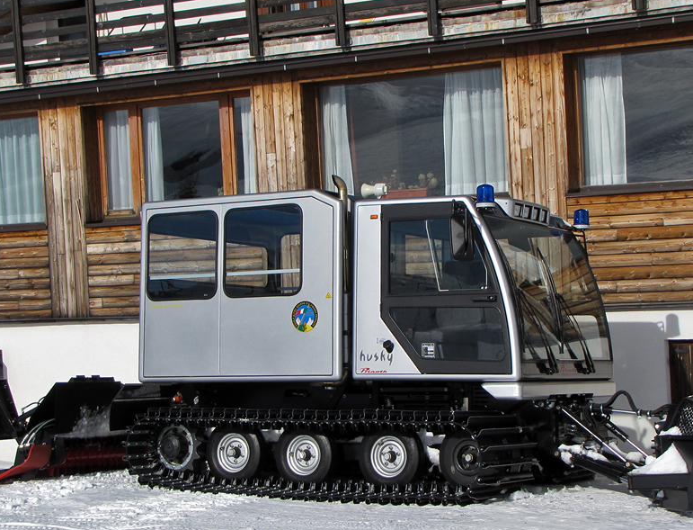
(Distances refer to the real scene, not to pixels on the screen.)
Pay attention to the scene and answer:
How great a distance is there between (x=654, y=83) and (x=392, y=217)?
184 inches

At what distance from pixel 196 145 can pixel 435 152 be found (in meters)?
3.59

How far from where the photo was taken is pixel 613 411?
26.1ft

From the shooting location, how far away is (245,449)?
881 centimetres

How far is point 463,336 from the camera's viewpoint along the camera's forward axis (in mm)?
7710

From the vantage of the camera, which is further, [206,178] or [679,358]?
[206,178]

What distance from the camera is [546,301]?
8.07 metres

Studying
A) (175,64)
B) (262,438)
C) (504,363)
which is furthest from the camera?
(175,64)

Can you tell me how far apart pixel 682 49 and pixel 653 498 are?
240 inches

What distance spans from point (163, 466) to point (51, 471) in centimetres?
148

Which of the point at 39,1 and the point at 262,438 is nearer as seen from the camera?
the point at 262,438

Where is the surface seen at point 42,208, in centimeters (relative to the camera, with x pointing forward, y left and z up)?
(1371, 457, 85)

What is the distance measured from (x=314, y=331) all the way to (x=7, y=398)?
3.99 m

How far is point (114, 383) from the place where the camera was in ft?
32.8

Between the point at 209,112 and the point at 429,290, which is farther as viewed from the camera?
the point at 209,112

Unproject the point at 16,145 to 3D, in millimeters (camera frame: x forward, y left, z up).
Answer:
(13980, 5043, 1828)

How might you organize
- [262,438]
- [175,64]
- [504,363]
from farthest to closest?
[175,64] > [262,438] > [504,363]

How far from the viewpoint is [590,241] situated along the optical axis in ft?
35.5

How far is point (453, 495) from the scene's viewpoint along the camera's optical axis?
758 centimetres

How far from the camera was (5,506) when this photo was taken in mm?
8315

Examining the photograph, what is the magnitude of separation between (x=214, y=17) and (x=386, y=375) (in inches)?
318

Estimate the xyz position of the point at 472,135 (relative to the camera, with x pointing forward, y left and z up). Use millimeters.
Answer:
(11750, -1664, 1711)

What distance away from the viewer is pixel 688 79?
35.0 ft
